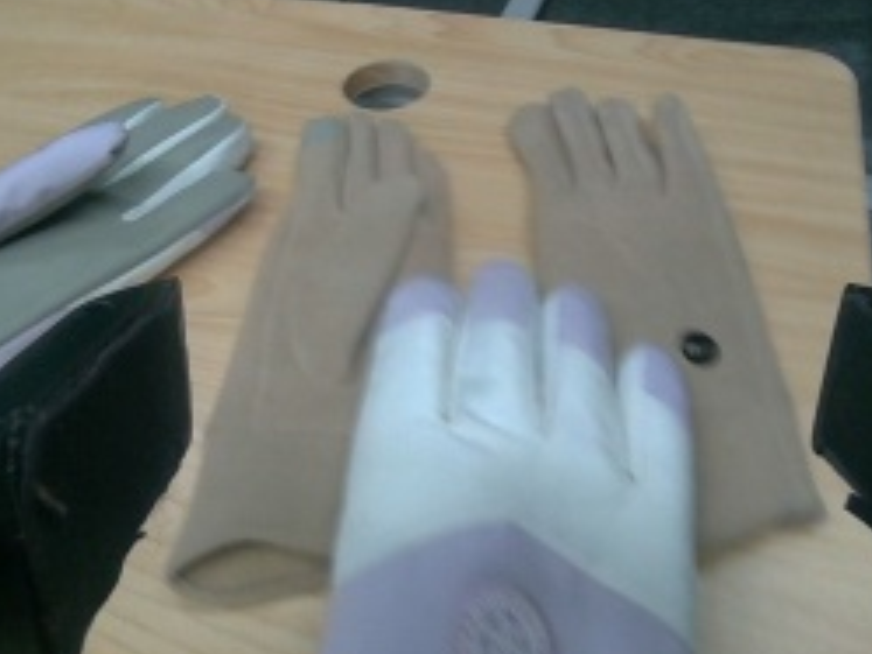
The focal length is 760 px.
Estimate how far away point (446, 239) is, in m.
0.34
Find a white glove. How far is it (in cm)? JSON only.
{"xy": [516, 543], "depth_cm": 20.9}
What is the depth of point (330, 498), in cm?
25.8
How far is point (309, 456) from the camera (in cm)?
26.6
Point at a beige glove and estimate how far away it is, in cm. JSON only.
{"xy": [635, 236], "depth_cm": 31.6}
